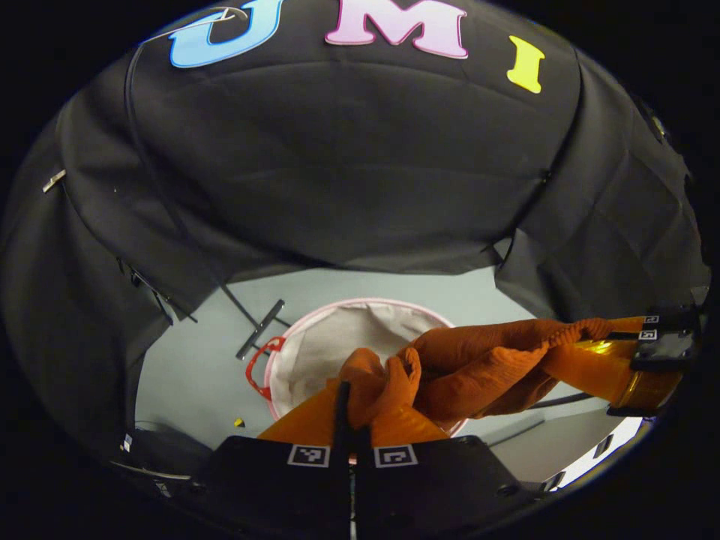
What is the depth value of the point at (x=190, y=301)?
Around 904mm.
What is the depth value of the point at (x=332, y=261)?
Around 929mm.
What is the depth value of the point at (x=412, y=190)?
Around 685mm.
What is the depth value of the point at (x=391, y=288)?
Around 1111mm.
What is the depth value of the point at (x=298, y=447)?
Around 63mm.
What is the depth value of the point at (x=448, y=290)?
Around 1136mm.
